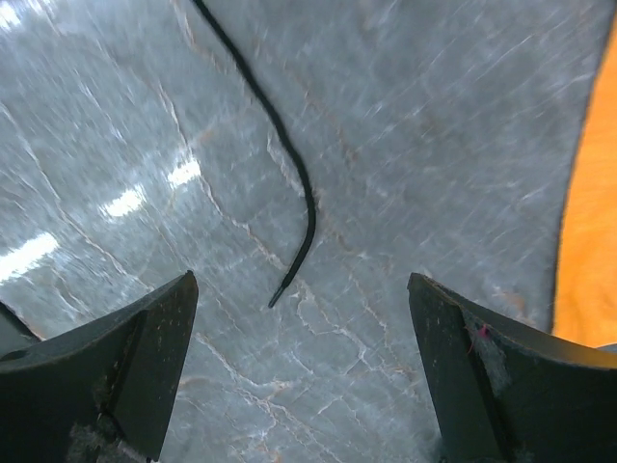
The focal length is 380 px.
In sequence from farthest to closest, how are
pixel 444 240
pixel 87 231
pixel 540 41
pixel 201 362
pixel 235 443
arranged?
pixel 235 443
pixel 201 362
pixel 444 240
pixel 87 231
pixel 540 41

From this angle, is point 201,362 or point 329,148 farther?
point 201,362

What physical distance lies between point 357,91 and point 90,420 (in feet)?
0.54

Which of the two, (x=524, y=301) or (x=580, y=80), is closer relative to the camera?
(x=580, y=80)

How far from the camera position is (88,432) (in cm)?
7.6

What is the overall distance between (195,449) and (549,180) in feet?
0.97

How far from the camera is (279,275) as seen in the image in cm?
22.0

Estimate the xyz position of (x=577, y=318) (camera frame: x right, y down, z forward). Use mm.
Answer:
(180, 57, 247)

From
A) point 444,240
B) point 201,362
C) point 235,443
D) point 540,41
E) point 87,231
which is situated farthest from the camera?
point 235,443

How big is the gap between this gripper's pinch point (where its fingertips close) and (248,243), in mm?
69

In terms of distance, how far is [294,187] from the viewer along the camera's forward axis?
198mm

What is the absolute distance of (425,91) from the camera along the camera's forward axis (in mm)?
183

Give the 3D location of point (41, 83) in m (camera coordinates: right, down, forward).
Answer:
(-0.119, -0.067, 0.168)

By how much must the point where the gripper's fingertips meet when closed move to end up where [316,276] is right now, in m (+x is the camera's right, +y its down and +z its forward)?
(0.008, 0.005, 0.073)

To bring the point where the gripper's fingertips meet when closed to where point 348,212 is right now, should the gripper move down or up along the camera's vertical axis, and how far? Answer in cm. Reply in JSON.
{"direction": "up", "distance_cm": 3.1}

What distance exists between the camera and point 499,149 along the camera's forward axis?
198 millimetres

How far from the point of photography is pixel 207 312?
226mm

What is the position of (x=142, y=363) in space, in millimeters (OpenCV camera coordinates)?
(-44, 35, 100)

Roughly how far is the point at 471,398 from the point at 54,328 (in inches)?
9.09

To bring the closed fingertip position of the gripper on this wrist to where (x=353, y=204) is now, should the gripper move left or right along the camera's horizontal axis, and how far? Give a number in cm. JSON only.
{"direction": "right", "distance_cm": 2.7}

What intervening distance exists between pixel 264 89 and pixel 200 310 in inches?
5.17

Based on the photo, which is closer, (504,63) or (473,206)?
(504,63)

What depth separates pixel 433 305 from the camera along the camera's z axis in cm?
12.2

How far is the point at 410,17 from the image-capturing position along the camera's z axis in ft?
0.55

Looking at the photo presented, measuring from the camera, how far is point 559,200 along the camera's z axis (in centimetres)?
21.4

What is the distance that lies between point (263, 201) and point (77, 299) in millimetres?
123

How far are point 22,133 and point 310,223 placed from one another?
145mm
